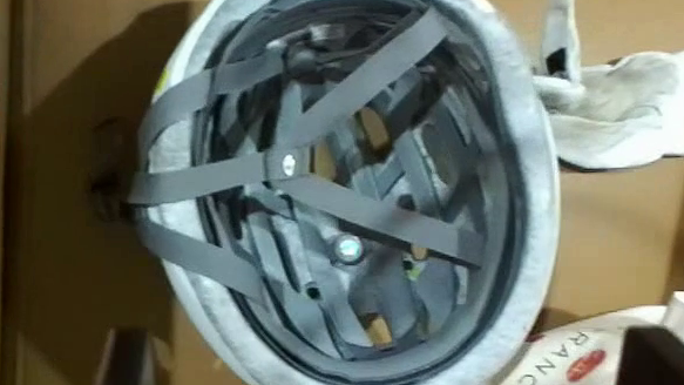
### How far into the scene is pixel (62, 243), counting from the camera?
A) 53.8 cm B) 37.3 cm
A

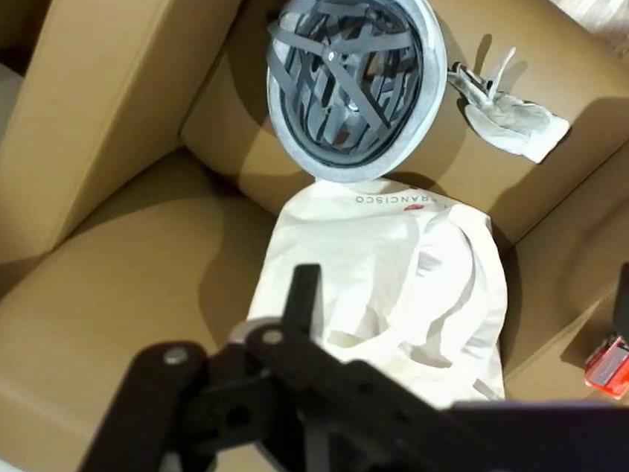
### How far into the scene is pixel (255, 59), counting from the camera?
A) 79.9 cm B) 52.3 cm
A

